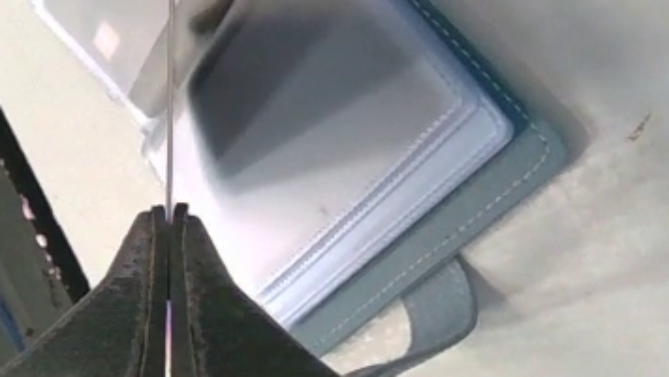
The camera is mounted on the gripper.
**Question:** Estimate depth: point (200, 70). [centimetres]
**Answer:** Approximately 21.5 cm

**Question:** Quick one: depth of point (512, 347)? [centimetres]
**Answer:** Approximately 19.8 cm

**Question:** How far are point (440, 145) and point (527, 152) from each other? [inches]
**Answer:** Approximately 0.7 in

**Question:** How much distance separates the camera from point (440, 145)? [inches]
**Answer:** Approximately 7.1 in

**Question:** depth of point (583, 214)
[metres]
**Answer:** Approximately 0.177 m

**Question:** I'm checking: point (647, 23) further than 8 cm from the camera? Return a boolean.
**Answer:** True

